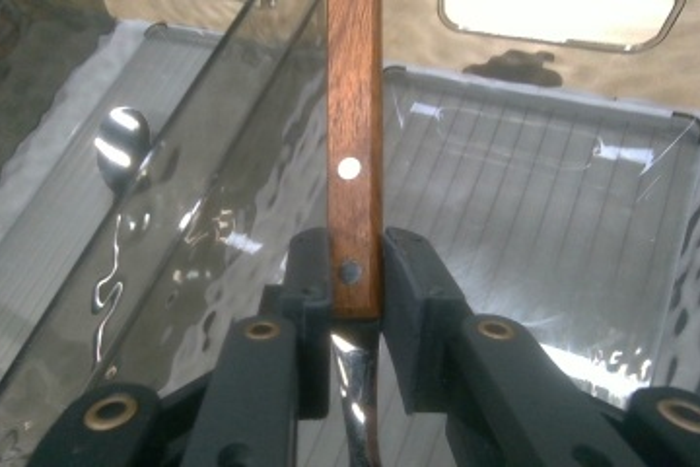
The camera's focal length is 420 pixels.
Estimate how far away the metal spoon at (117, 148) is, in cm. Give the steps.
True size ≈ 4.2 cm
Edges: (103, 174), (139, 111)
Size in pixels = √((139 - 103)² + (174 - 111)²) = 73 px
Depth = focal length · true size / size in pixels = 420 · 4.2 / 73 = 24.2 cm
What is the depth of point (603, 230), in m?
0.174
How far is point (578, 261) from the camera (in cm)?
17.1
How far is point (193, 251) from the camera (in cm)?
13.9
